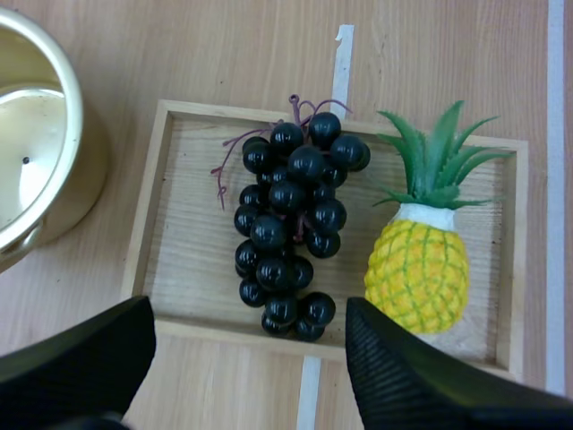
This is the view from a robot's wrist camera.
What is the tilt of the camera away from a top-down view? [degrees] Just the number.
9
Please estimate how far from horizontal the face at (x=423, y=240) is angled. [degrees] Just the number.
17
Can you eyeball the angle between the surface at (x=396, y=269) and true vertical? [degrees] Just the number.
57
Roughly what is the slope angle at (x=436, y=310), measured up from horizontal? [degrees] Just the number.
23
